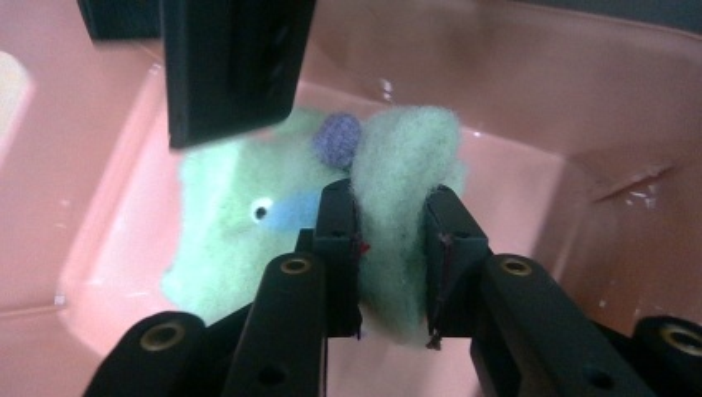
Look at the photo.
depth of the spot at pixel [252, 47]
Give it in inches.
2.5 in
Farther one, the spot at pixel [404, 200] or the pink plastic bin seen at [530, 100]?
the pink plastic bin seen at [530, 100]
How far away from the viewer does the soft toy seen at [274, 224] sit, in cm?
10.5 cm
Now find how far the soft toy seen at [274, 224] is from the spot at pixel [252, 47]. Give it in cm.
5.4 cm
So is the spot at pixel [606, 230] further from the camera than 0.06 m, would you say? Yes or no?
yes
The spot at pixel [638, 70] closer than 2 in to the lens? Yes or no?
no
